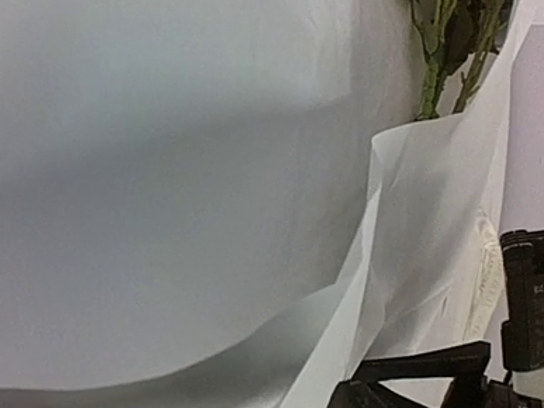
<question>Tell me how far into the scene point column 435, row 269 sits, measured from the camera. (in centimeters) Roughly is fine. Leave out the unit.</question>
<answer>27</answer>
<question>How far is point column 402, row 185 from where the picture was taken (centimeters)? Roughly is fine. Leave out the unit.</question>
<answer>22</answer>
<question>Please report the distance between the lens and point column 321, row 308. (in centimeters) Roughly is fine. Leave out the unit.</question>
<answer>22</answer>
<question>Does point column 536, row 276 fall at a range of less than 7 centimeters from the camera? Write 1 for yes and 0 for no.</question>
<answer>0</answer>
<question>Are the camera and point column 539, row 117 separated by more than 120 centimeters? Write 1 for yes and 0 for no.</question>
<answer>0</answer>
